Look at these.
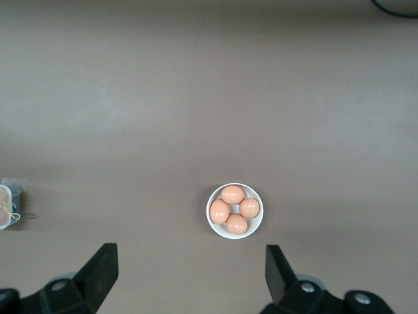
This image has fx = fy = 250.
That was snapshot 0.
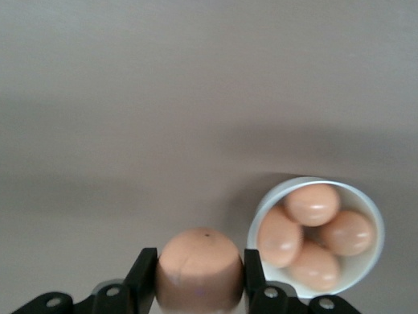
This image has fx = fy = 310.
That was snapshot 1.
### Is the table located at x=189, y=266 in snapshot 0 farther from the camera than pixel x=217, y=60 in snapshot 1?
yes

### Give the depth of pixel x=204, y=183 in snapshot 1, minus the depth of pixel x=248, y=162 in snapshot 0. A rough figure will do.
-10 in

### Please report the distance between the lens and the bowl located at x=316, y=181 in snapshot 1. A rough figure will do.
around 11 in

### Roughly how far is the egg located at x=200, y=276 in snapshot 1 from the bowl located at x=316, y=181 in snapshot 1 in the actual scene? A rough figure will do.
around 7 in

